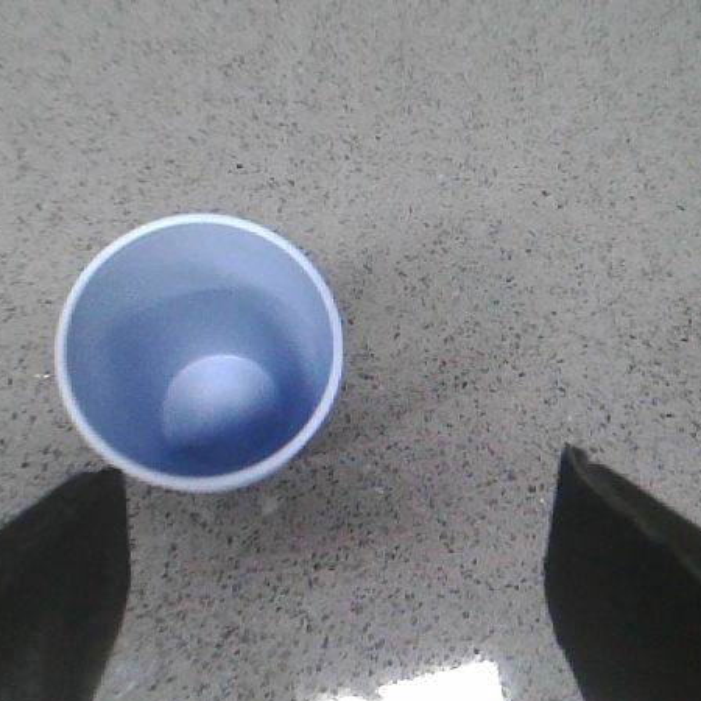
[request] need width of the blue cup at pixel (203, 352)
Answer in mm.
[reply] 78 millimeters
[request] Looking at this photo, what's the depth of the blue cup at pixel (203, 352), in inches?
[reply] 12.2 inches
